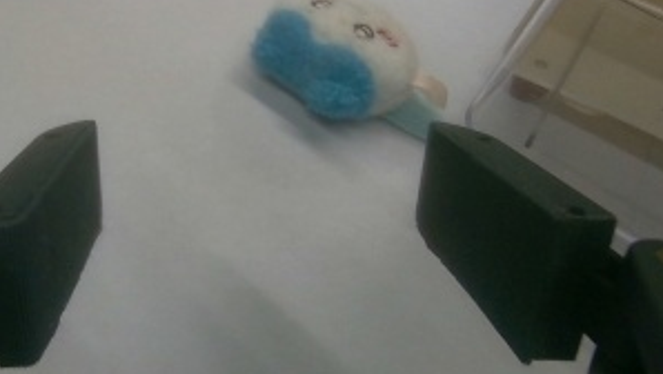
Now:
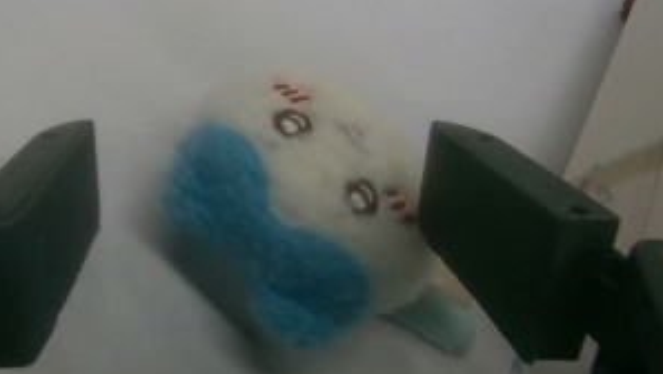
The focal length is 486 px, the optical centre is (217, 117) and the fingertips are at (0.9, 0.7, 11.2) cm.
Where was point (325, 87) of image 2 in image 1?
out of view
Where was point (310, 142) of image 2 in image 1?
[332, 8]
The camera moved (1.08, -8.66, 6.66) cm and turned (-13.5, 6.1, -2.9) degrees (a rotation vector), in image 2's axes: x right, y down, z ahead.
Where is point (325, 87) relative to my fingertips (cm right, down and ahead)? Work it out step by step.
In image 1: out of view, so can't triangulate
Estimated depth: about 11.8 cm
Right of the camera = (x - centre x) * depth / focal length = (325 - 217) * 11.8 / 486 = 2.6 cm
Down from the camera = (y - centre y) * depth / focal length = (87 - 117) * 11.8 / 486 = -0.7 cm
From the fingertips = (right, down, depth) - fingertips = (2.6, -0.7, 11.8) - (0.9, 0.7, 11.2) = (1.7, -1.4, 0.6) cm
Between the fingers? maybe
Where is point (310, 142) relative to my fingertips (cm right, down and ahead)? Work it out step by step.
In image 1: (332, 8)
Lens distortion: small
With the camera's turn undone = (332, 8) rotated by (13.5, -6.1, 2.9) degrees = (294, -112)
Disparity in y = -112 - 142 = -254 px
Pixels from centre = -112 - 117 = -229 px
Depth = (focal length * move down - pixels from centre * move ahead) / disparity = (486 * (-8.66) - (-229) * 6.66) / (-254) = (-4208.76 - (-1525.14)) / (-254) = -2683.62 / (-254) = 10.6 cm
Right of the camera = (x - centre x) * depth / focal length = (310 - 217) * 10.6 / 486 = 2.0 cm
Down from the camera = (y - centre y) * depth / focal length = (142 - 117) * 10.6 / 486 = 0.5 cm
From the fingertips = (right, down, depth) - fingertips = (2.0, 0.5, 10.6) - (0.9, 0.7, 11.2) = (1.1, -0.2, -0.6) cm
Between the fingers? yes
